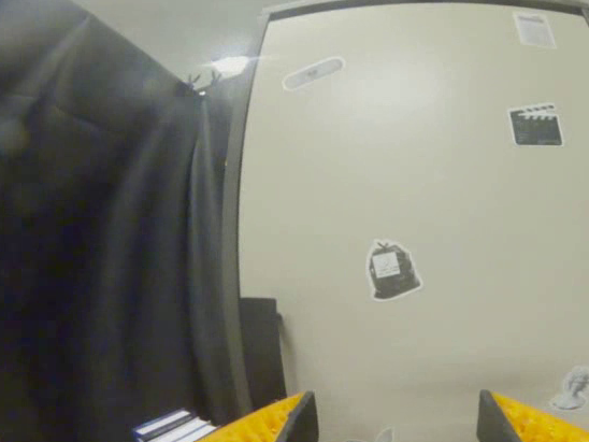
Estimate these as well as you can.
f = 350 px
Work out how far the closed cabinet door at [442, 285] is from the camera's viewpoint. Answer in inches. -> It's 8.7 inches away.
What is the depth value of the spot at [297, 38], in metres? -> Its depth is about 0.301 metres.
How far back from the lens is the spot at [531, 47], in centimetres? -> The spot at [531, 47] sits about 22.4 centimetres away.
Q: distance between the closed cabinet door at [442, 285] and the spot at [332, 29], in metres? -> I'd say 0.281 metres.
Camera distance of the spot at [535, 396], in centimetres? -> Maybe 18.2 centimetres.
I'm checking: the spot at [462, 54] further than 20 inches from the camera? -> No
